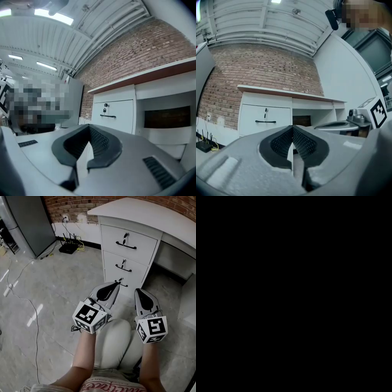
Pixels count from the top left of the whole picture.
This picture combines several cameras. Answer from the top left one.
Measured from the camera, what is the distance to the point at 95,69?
5.368 ft

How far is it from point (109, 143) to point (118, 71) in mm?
1159

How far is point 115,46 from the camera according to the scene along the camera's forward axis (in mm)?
1165

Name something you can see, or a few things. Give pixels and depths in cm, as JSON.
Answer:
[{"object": "drawer", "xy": [116, 113], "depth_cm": 31.6}]

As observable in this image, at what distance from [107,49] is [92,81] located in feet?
3.395

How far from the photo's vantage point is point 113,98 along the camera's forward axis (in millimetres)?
354

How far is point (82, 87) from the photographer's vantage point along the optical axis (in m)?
1.850

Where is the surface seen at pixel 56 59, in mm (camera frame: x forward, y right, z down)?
(2214, -2120, -2014)

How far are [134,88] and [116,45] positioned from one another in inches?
62.33

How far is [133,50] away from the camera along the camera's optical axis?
81.0 centimetres

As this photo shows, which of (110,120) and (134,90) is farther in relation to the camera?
(110,120)

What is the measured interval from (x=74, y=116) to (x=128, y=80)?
1660 millimetres

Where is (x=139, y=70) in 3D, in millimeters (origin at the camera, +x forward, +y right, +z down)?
(727, 617, -400)

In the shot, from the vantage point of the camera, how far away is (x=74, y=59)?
7.770 feet

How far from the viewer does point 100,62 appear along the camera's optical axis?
4.948 feet

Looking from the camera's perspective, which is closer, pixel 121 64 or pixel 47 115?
pixel 47 115

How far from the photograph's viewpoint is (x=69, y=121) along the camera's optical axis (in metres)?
1.432

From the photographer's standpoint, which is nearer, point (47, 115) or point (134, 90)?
point (47, 115)
